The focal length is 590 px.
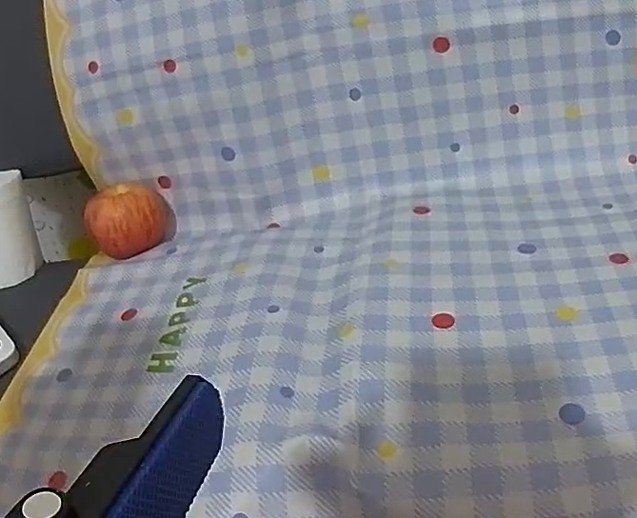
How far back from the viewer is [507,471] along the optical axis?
280 millimetres

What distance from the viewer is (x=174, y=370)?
400 millimetres

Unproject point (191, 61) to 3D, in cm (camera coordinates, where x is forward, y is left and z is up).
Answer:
(49.7, 11.8, 17.2)

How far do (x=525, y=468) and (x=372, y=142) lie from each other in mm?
340

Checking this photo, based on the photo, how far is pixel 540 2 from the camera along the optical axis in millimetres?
450

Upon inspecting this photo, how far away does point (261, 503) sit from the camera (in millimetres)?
299

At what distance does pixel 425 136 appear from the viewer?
0.526 m

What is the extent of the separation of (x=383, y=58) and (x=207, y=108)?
0.165 metres

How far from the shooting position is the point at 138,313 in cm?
47.3

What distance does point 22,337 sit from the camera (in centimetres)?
48.3

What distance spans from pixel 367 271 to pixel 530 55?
24.4 centimetres

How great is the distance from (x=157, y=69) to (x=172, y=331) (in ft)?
0.775

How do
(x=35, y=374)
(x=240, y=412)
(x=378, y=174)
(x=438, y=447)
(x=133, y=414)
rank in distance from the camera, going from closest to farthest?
(x=438, y=447)
(x=240, y=412)
(x=133, y=414)
(x=35, y=374)
(x=378, y=174)

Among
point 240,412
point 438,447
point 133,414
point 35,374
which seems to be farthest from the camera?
point 35,374

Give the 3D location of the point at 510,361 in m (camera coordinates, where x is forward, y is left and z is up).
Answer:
(0.342, -0.116, -0.064)

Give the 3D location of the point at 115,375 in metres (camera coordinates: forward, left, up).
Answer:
(0.414, 0.153, -0.086)

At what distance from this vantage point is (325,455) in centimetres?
30.9

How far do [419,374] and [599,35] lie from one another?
0.346 m

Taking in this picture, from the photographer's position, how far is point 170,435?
9.6 centimetres

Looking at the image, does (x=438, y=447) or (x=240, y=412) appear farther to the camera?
(x=240, y=412)

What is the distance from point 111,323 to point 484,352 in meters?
0.302

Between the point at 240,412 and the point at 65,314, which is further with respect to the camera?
the point at 65,314

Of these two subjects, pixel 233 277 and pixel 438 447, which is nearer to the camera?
pixel 438 447
